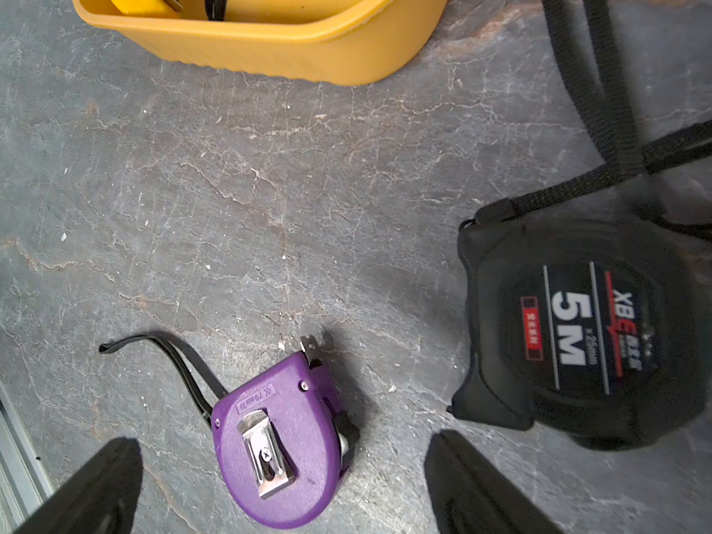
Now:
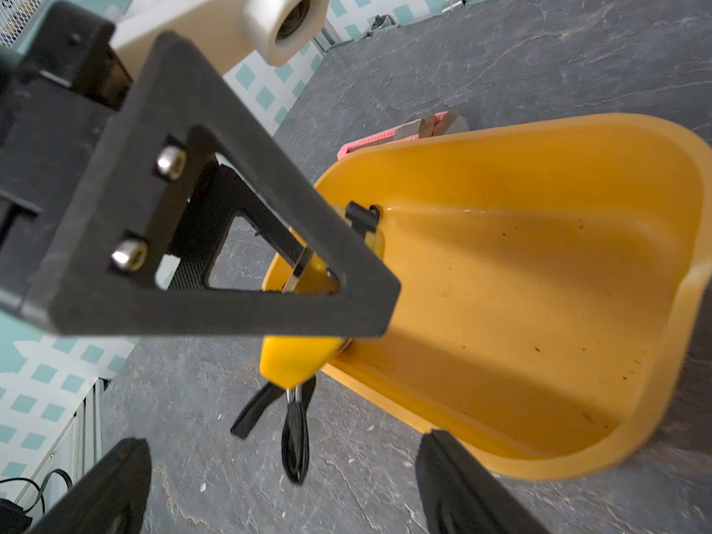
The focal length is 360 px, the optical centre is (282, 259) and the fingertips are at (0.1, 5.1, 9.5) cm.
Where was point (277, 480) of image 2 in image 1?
[136, 198]
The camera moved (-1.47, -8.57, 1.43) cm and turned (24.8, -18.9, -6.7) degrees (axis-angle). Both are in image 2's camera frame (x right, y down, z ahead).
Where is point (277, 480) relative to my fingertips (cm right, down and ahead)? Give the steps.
Match in image 1: (136, 198)
Lens distortion: small, but non-square pixels can throw off triangulation
Estimated depth ≈ 28.5 cm
Right of the camera ≈ -0.4 cm
Down from the camera ≈ 16.3 cm
From the fingertips = (right, down, depth) - fingertips = (-0.4, 16.3, 28.5) - (0.1, 5.1, 9.5) = (-0.5, 11.2, 19.0) cm
Between the fingers? no
